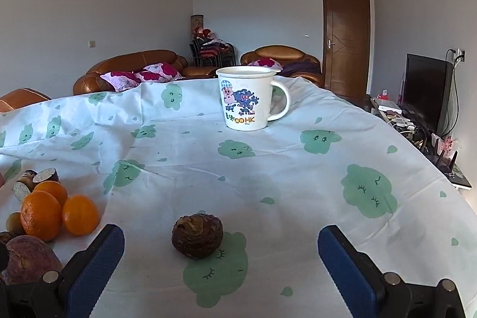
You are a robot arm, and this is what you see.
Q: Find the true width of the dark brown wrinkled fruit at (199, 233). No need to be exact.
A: Looks like 4cm.
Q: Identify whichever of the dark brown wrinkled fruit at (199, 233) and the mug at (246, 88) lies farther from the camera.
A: I think the mug.
